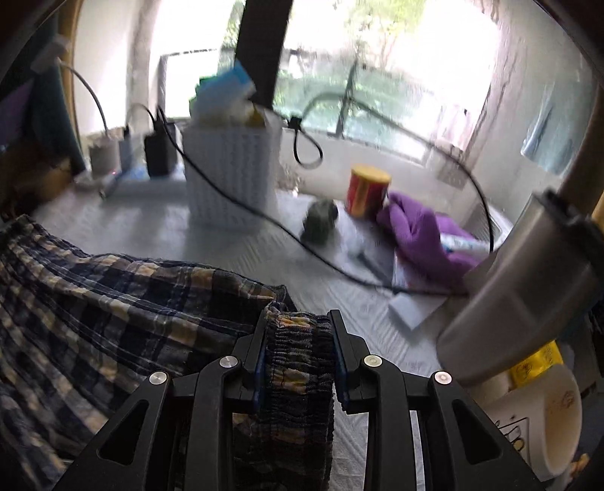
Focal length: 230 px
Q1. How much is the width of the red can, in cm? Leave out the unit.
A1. 5.2

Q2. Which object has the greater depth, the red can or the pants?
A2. red can

